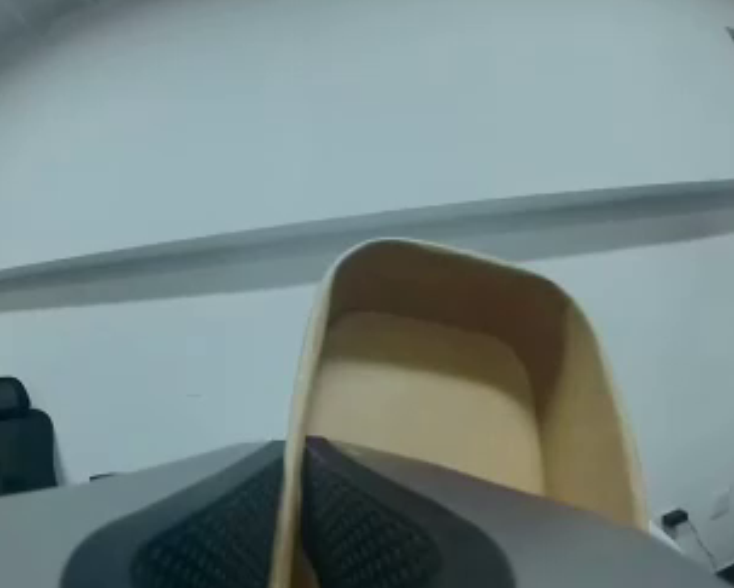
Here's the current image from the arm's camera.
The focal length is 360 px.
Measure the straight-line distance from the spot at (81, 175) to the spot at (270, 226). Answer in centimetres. 86.8 centimetres
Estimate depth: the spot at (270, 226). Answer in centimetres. 105.8 centimetres
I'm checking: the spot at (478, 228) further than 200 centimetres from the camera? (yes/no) No
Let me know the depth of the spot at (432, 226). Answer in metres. 1.198 metres
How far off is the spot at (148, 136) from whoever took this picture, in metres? 1.136 metres
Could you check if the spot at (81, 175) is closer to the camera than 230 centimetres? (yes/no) Yes
